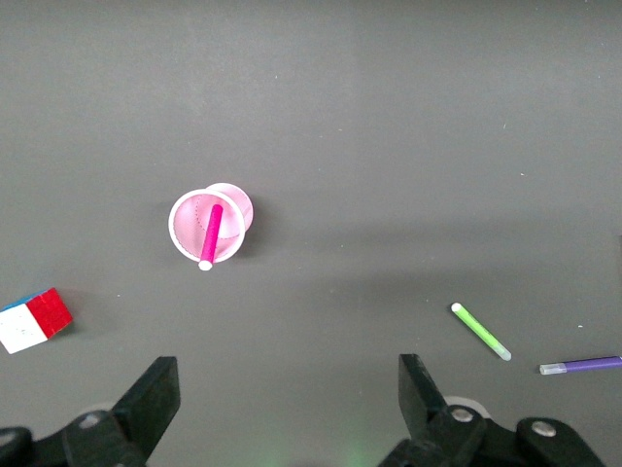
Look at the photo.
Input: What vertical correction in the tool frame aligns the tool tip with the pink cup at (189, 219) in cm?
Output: up by 5.7
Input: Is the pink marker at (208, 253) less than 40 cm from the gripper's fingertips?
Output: Yes
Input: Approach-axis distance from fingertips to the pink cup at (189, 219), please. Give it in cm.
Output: 34.1
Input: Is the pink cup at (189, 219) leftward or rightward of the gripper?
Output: left
